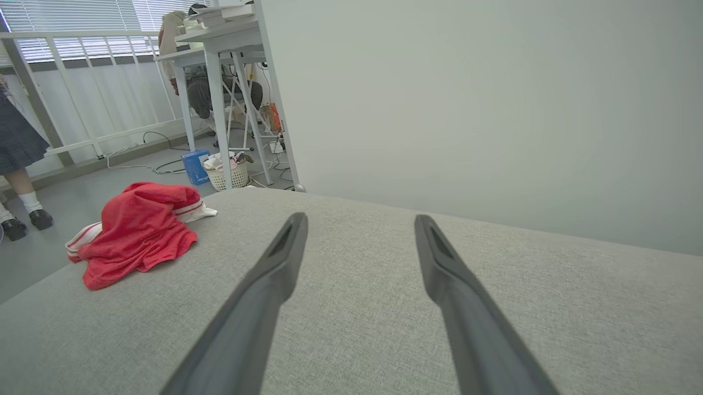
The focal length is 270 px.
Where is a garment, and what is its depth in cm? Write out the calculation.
Pixel: (138, 233)
Endpoints: (113, 198), (162, 262)
Apparent size = sqrt((162 - 113)^2 + (262 - 198)^2) = 81 px
Real size ≈ 10.8 cm
Depth = focal length * real size / apparent size = 270 * 10.8 / 81 = 36.0 cm
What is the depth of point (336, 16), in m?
0.60
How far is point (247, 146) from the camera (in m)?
2.53
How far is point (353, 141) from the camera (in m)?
0.72
